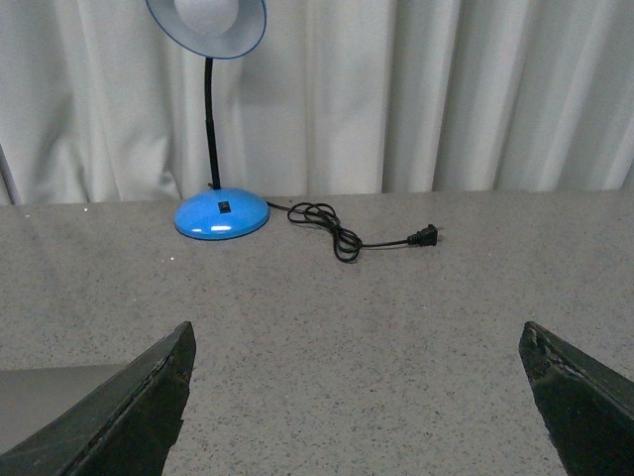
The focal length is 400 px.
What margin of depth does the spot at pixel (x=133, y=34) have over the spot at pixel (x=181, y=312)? 4.3 inches
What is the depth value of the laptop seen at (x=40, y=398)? 12.3 inches
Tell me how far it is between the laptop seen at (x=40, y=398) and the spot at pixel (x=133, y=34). 17.9 inches
